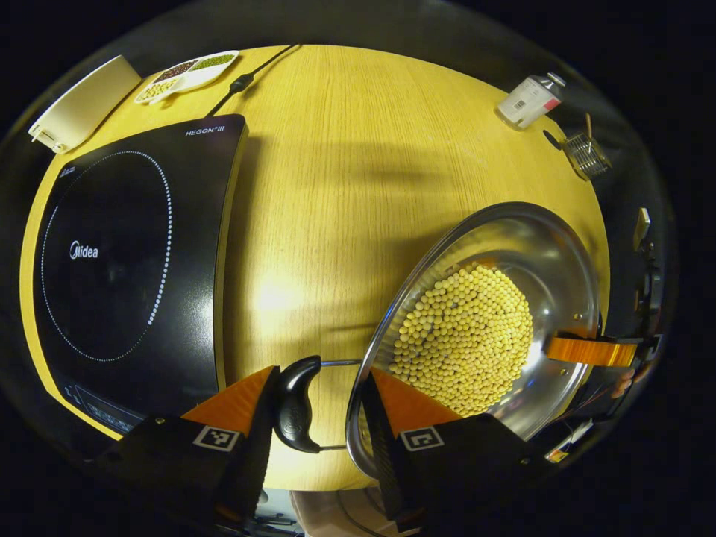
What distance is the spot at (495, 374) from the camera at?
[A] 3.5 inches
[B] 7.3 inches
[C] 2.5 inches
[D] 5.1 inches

[B]

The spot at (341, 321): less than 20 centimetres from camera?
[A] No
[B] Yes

[B]

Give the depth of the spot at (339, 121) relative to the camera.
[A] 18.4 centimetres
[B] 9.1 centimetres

[A]

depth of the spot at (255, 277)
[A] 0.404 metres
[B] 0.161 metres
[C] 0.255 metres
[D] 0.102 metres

[B]

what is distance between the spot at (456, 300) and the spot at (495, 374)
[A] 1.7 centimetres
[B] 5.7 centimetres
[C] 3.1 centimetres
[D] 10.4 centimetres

[D]

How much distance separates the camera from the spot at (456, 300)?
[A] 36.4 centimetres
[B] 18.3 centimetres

[B]

